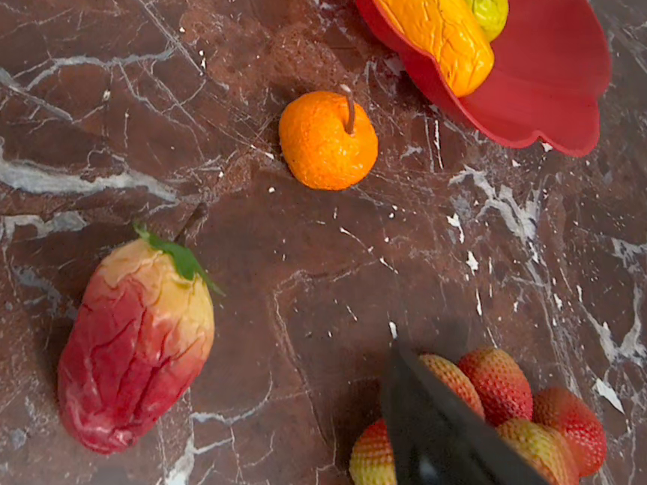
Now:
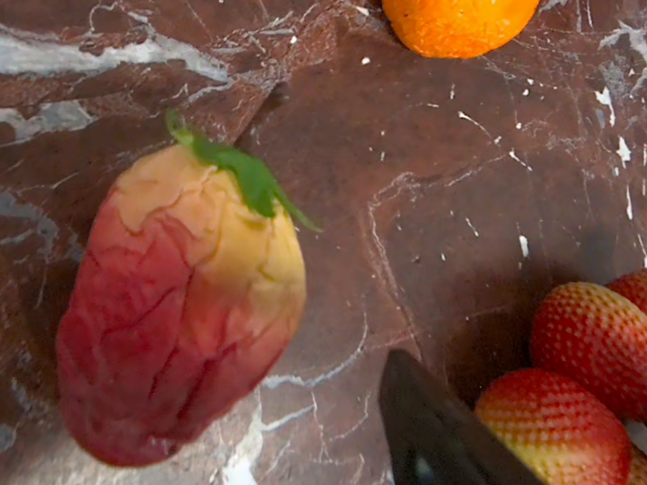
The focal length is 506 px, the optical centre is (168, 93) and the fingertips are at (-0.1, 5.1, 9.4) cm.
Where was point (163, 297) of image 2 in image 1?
[128, 325]
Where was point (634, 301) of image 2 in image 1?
[468, 371]
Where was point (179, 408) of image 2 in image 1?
[135, 405]
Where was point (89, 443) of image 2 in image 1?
[77, 433]
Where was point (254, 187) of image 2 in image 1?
[184, 265]
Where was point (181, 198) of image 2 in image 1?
[140, 268]
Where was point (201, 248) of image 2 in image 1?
[151, 297]
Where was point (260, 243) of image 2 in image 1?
[185, 297]
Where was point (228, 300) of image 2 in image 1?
[165, 329]
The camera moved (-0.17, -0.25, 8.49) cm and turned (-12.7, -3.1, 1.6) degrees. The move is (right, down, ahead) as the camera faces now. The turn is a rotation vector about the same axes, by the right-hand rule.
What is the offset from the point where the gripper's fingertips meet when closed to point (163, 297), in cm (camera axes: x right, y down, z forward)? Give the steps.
In image 1: (128, 325)
Lens distortion: small, but non-square pixels can throw off triangulation
Depth by eye: about 9.6 cm
Right of the camera: about -0.1 cm
Down from the camera: about 3.6 cm
Offset = (right, down, depth) - fingertips = (-0.1, 3.6, 9.6) - (-0.1, 5.1, 9.4) = (0.0, -1.5, 0.2) cm
If I closed now, would that point be between the fingertips? maybe
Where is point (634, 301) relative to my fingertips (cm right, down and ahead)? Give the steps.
In image 1: (468, 371)
Lens distortion: small
Without the rotation = (468, 371) rotated by (12.7, 3.1, -1.6) degrees = (483, 237)
Shift in x = 483 - 634 = -151 px
Pixels from centre = 483 - 168 = 315 px
Depth = (focal length * move right - pixels from centre * move ahead) / shift = (506 * (-0.17) - 315 * 8.49) / (-151) = (-86.02 - 2674.35) / (-151) = -2760.37 / (-151) = 18.3 cm
Right of the camera: about 16.9 cm
Down from the camera: about 7.1 cm
Offset = (right, down, depth) - fingertips = (16.9, 7.1, 18.3) - (-0.1, 5.1, 9.4) = (17.0, 2.0, 8.9) cm
If I closed now, would that point be between the fingertips? no
